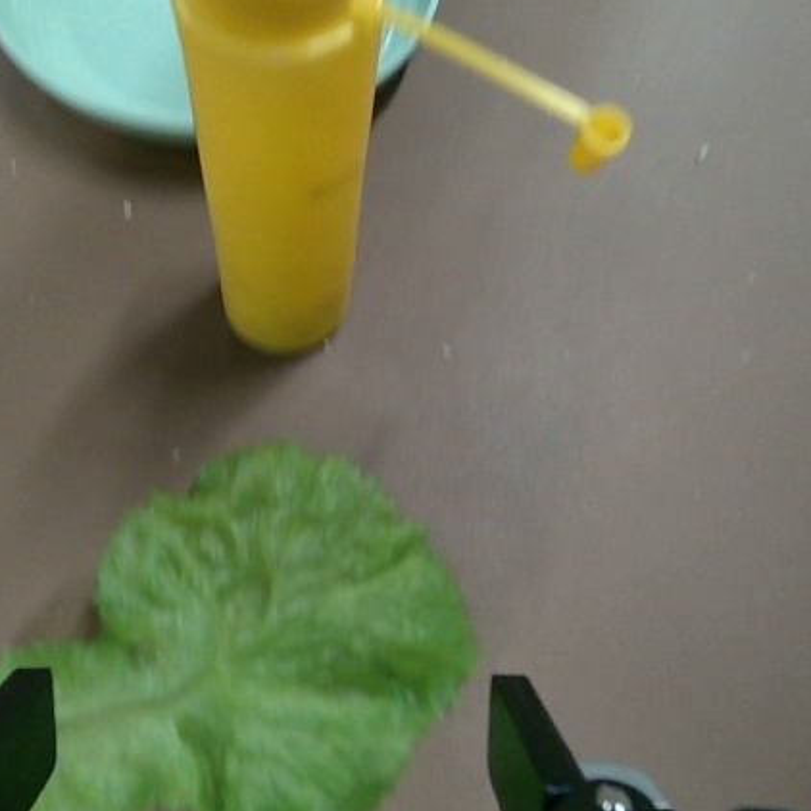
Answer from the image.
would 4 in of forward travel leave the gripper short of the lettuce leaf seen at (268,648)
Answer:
No.
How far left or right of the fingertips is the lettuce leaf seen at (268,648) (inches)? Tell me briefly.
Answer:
Roughly 0.3 in to the left.
